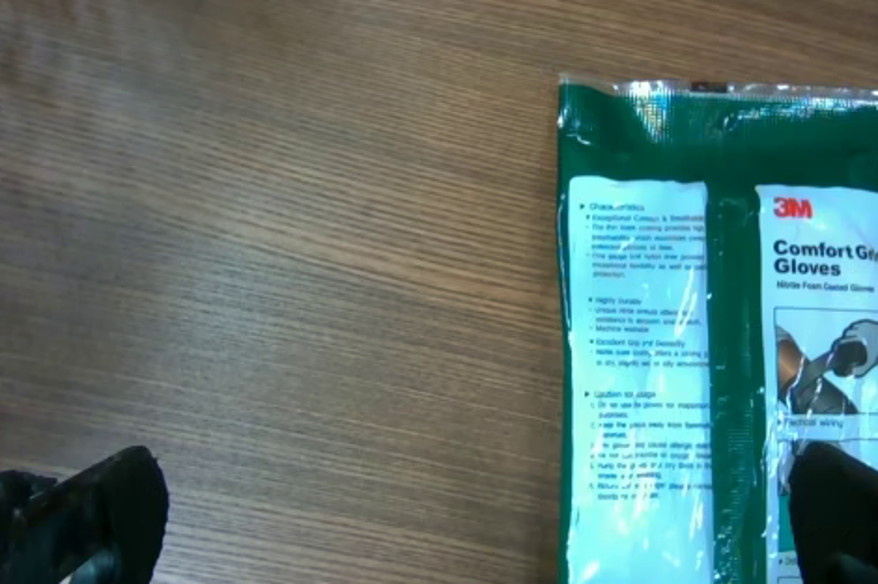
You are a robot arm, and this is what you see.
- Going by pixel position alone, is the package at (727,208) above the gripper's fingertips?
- yes
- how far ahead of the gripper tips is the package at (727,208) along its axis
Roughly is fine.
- 15 cm
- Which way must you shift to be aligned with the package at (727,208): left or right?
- right
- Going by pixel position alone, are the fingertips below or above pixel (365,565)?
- above
